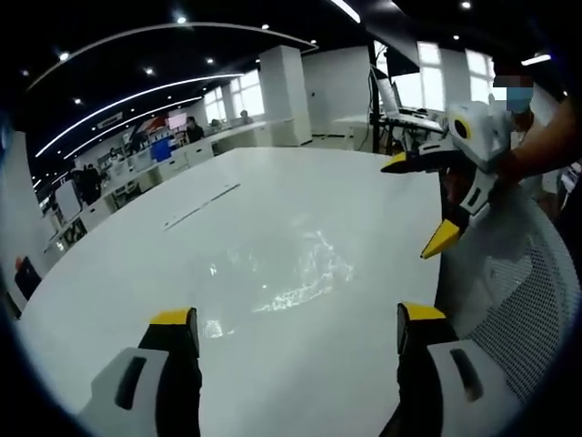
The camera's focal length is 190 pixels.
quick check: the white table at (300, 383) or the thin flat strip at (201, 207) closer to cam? It's the white table.
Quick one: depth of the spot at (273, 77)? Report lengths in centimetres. The spot at (273, 77) sits about 372 cm away.
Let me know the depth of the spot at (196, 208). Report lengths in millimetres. I'd say 536 mm.
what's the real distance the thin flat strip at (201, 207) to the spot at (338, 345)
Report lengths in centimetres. approx 52 cm
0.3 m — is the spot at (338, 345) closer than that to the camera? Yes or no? Yes.
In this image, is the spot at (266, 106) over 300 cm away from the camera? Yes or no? Yes.
